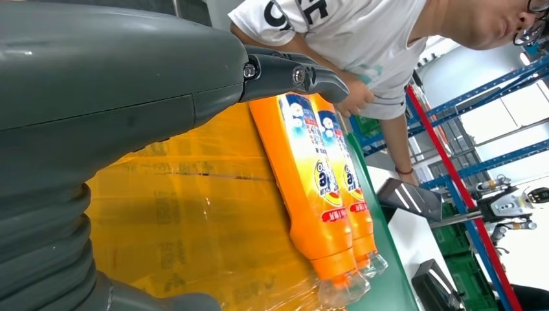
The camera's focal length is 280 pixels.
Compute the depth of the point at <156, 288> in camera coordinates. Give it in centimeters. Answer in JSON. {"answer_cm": 20.7}
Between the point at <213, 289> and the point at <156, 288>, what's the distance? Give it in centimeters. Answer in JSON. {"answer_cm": 5.5}
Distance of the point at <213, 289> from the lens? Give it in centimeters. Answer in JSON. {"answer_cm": 24.5}
